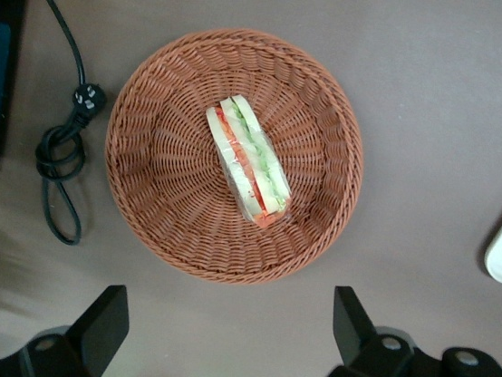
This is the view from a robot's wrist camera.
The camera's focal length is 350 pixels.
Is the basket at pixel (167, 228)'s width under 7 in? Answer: No.
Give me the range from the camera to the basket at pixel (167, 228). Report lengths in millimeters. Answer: 449 mm.
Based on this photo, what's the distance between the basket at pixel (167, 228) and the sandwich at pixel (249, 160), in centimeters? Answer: 16.6 cm.
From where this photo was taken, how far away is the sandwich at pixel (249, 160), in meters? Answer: 0.352 m.
